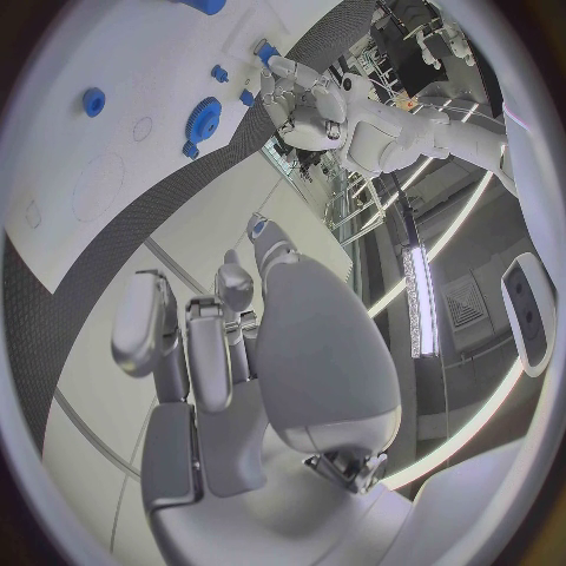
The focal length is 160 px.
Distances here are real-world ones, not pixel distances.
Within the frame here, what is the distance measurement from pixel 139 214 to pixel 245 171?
3.654 feet

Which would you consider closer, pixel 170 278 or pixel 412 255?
pixel 412 255

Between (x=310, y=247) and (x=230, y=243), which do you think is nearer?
(x=230, y=243)

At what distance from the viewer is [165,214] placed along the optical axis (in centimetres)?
29.6

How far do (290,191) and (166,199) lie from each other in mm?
1214

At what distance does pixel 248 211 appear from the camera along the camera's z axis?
1161 millimetres

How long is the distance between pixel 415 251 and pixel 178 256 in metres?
1.23

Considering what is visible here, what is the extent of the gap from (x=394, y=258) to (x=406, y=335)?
1.10 meters

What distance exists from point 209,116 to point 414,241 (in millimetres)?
800

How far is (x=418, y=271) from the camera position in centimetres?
52.2

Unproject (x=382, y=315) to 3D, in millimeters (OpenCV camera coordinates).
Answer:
(1708, 424, 2272)

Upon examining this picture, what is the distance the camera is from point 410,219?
57.0 centimetres

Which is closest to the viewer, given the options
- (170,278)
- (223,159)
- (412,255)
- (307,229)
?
(223,159)

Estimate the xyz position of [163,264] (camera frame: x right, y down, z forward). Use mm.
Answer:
(-653, -84, 765)

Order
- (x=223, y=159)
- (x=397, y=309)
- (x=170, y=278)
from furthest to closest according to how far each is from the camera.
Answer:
(x=397, y=309), (x=170, y=278), (x=223, y=159)

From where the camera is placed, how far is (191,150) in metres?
0.19

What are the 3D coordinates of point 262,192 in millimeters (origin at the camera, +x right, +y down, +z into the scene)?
(-132, -595, 1227)

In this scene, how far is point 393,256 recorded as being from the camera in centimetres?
239.8

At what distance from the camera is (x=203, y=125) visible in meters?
0.17

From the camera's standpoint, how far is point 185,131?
0.16 meters

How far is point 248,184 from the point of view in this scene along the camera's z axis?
115.2 centimetres

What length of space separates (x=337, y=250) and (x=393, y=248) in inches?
67.06

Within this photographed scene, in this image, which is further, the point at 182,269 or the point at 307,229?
the point at 307,229
